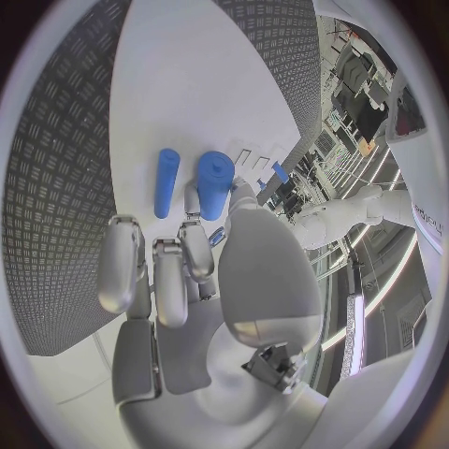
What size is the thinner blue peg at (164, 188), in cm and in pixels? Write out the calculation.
Real size ≈ 5.4 cm
Endpoints: (160, 218), (170, 149)
Size in pixels = √((170 - 160)² + (218 - 149)²) = 70 px
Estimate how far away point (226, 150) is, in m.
0.126
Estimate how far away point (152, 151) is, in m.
0.074
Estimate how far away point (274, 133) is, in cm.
16.5
